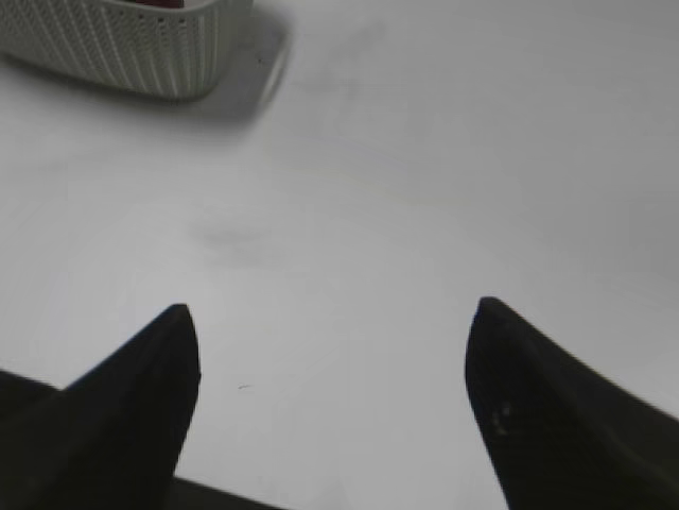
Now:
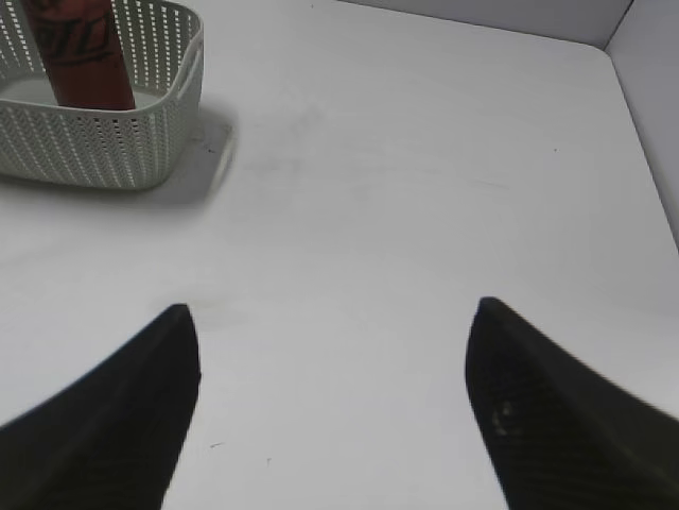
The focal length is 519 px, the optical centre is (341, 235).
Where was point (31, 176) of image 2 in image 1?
[68, 72]
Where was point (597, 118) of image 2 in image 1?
out of view
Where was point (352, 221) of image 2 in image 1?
[408, 159]
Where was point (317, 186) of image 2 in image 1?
[373, 114]
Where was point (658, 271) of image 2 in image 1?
out of view
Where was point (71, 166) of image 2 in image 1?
[111, 66]
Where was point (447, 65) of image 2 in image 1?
out of view
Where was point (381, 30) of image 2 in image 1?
out of view
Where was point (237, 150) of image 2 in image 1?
[289, 63]
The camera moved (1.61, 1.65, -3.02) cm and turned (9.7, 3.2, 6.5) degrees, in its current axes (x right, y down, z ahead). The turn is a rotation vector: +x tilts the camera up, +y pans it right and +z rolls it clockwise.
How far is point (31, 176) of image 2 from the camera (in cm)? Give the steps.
Match in image 1: (68, 72)
Lens distortion: small
Without the rotation = (68, 72) rotated by (-9.7, -3.2, -6.5) degrees = (28, 194)
Disparity in y = 194 - 176 = 18 px
Pixels from centre = 194 - 235 = -41 px
Depth = (focal length * move down - pixels from centre * move ahead) / disparity = (519 * 1.65 - (-41) * (-3.02)) / 18 = (856.35 - 123.82) / 18 = 732.53 / 18 = 40.7 cm
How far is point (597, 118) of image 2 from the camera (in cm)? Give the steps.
Match in image 1: out of view, so can't triangulate
Depth by eye: about 54.1 cm
